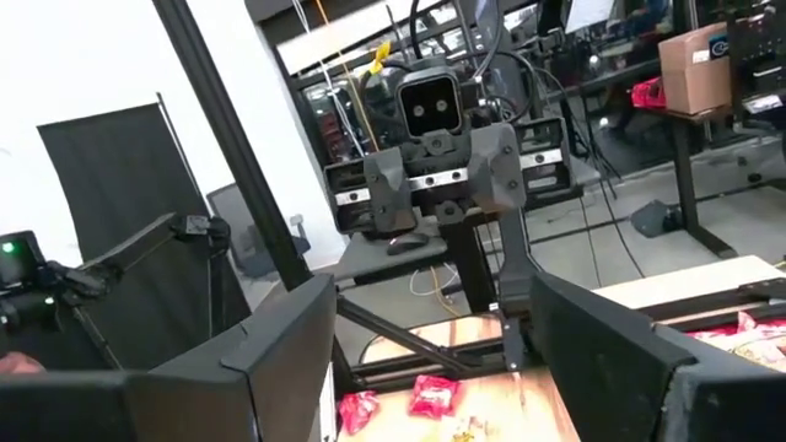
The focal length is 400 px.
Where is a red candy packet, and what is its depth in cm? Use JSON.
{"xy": [432, 404], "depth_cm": 64.3}
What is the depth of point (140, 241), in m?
0.675
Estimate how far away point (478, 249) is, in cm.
103.9
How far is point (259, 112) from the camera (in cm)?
335.4
